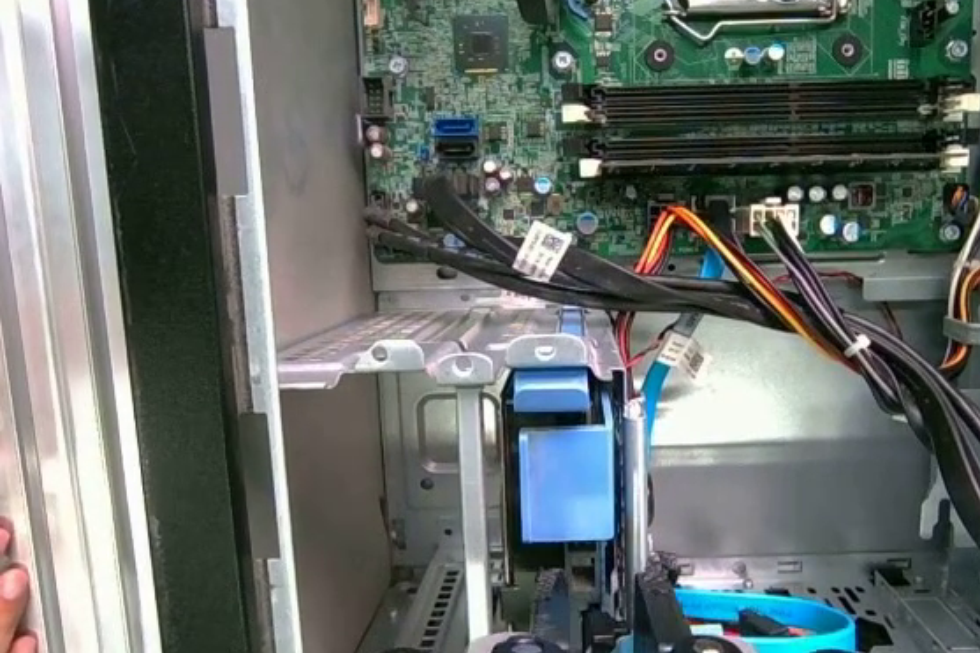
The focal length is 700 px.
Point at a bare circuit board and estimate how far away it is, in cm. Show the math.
Pixel: (556, 94)
Endpoints: (363, 76), (968, 76)
Size in the image = 968 − 363 = 605 px
Actual size ≈ 24.1 cm
Depth = focal length × actual size / size in the image = 700 × 24.1 / 605 = 27.9 cm
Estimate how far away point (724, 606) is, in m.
0.197
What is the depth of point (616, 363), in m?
0.169
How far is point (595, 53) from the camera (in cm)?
27.7
